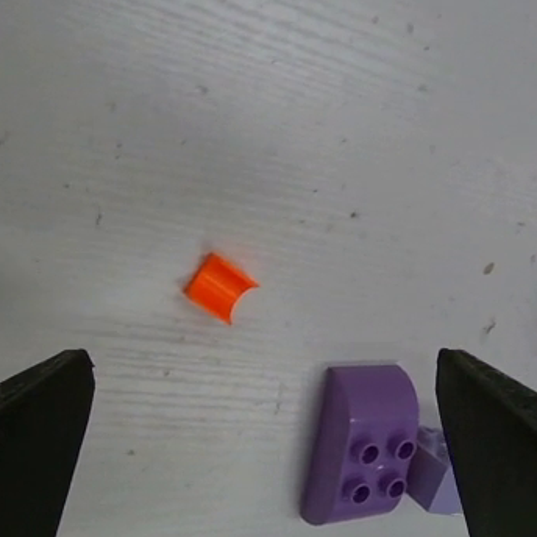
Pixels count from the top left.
right or left: to end up in the horizontal centre of the frame, which way does the purple brick at [367, 426] move?
Answer:
Left.
With the gripper fingers opening to 6.1 centimetres, is the purple brick at [367, 426] too wide to fit between them? (Y/N)
Answer:
N.
The purple brick at [367, 426] stays put; if you carried the round orange lego at [219, 283] there, would you move it right or left across the image?
Answer:
Right.
In this photo, would you say the purple brick at [367, 426] is down or up from the round orange lego at [219, 283]?
Answer:
Down.
